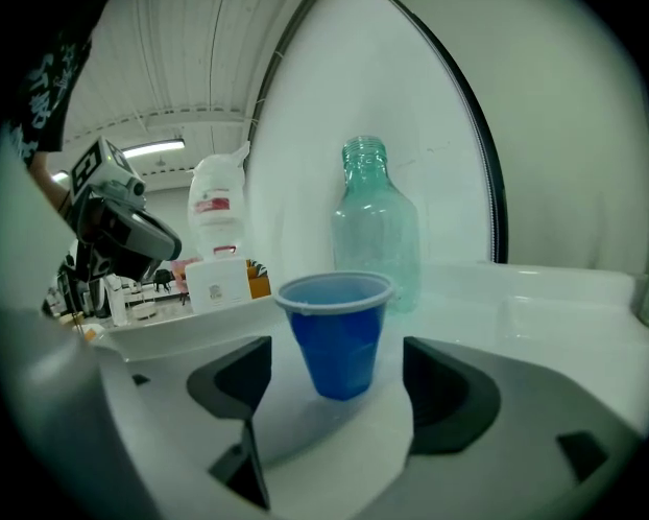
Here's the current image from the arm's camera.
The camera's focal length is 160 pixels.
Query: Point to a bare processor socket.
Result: The camera can't see the bare processor socket from here.
